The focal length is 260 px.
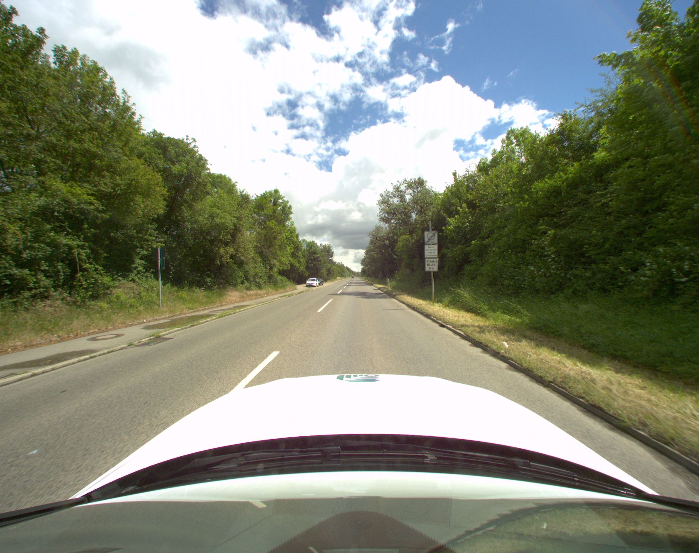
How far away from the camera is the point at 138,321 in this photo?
10.1 m

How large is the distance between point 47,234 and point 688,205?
18023 millimetres

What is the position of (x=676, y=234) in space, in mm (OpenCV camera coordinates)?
(7424, -925, 6035)

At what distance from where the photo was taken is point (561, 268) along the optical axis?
8891 mm

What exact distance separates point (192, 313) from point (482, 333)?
12.8 m

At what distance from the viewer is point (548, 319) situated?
6569mm

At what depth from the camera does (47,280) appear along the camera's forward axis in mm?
8600

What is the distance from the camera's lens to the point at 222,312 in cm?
1310

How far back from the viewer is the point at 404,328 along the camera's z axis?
298 inches

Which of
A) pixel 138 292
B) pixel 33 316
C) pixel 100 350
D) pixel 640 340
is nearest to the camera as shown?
pixel 640 340

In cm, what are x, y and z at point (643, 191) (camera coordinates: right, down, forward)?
(769, -217, 696)

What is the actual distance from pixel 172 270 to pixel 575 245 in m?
19.7

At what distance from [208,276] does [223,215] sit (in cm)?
447

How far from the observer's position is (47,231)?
8.52 m

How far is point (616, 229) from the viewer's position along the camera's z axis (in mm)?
7213

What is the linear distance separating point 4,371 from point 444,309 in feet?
38.1

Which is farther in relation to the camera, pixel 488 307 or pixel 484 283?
pixel 484 283

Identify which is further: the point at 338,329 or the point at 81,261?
the point at 81,261

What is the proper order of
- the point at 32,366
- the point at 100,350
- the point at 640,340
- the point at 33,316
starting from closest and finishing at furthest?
the point at 640,340 → the point at 32,366 → the point at 100,350 → the point at 33,316

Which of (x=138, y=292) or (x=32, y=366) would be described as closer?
(x=32, y=366)

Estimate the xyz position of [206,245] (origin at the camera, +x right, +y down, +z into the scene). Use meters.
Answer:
(-9.98, -1.96, 17.68)

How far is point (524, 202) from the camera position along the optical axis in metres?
12.1

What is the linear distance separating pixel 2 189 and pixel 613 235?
1849cm
